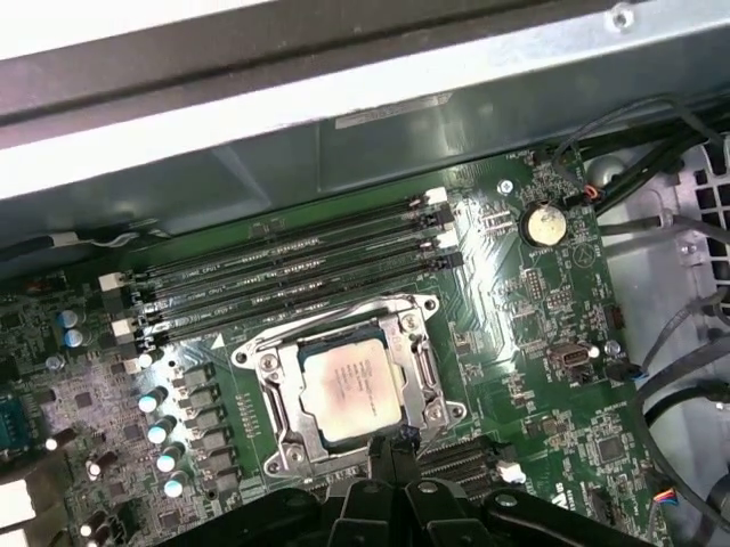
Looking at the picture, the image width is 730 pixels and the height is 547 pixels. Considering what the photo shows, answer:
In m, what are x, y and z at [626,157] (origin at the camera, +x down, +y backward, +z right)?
(-0.069, -0.252, 0.148)

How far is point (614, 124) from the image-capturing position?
9.39 inches

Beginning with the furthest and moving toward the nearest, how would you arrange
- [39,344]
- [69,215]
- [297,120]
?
[39,344], [69,215], [297,120]

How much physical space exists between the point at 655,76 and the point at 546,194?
0.259ft

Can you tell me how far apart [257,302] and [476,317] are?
10.9 cm

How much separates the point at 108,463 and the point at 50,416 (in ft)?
0.12

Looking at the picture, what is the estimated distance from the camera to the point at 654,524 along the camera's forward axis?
241 millimetres

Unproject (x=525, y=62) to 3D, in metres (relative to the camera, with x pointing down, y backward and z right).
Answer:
(-0.034, -0.070, 0.025)

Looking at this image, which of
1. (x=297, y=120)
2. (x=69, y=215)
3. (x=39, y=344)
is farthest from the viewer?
(x=39, y=344)

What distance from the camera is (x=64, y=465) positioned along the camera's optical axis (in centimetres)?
21.0

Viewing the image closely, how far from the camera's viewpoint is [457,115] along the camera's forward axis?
0.14m

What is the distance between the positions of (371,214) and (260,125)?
0.498 ft

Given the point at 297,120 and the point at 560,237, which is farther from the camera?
the point at 560,237

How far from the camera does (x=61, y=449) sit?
0.687 feet

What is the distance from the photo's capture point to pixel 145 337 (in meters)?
0.20

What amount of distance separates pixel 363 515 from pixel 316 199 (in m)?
0.15

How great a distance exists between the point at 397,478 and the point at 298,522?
3.6 centimetres

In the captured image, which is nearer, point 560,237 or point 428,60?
point 428,60

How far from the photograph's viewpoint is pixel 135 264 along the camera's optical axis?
21.0 cm

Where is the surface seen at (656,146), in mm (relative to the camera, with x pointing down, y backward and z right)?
(-74, -246, 161)

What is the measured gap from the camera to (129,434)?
8.39 inches

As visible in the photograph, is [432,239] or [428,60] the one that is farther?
[432,239]

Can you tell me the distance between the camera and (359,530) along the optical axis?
8.9 cm
